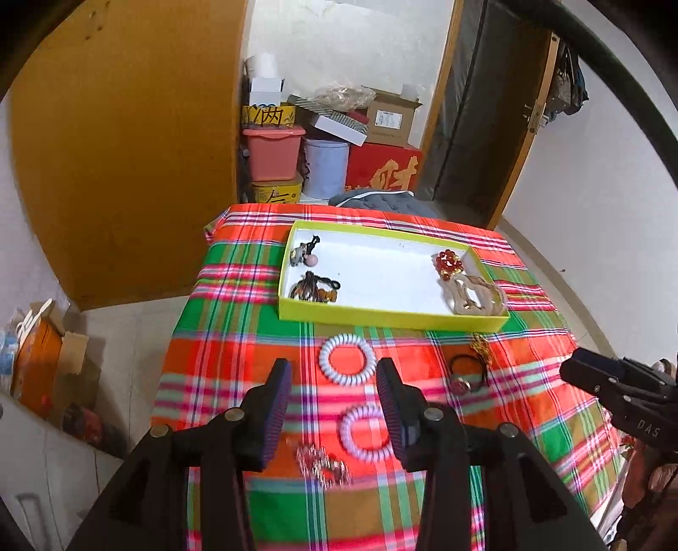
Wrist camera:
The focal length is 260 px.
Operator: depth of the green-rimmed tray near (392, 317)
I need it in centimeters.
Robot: 26.6cm
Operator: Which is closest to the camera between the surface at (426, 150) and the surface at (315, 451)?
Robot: the surface at (315, 451)
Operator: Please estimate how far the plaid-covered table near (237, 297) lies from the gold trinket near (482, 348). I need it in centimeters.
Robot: 29.6cm
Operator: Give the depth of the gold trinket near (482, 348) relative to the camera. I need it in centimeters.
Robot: 27.9cm
